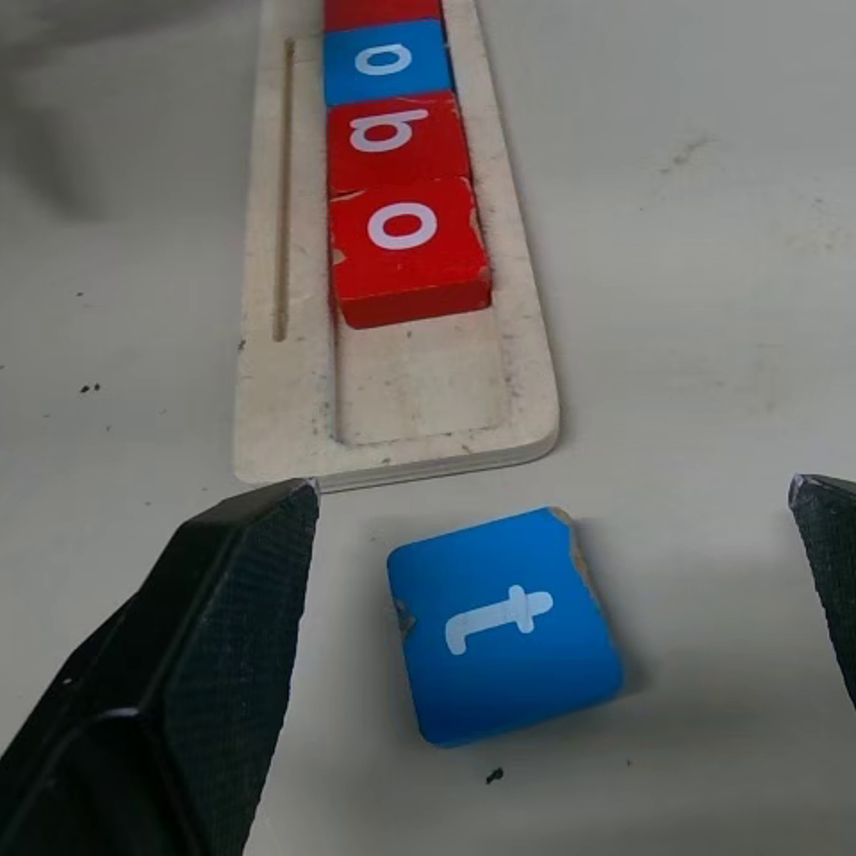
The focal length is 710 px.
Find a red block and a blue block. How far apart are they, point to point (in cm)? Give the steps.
Red block: at (409, 254), depth ~ 14.3 cm
Blue block: at (507, 642), depth ~ 10.5 cm
Difference across the image ~ 7.0 cm
Depth difference = 14.3 - 10.5 = 3.8 cm
Straight-line distance = sqrt(difference across the image**2 + depth difference**2) = sqrt(7.0**2 + 3.8**2) = 8.0 cm
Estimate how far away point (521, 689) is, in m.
0.102
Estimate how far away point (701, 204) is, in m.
0.160
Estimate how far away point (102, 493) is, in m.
0.132
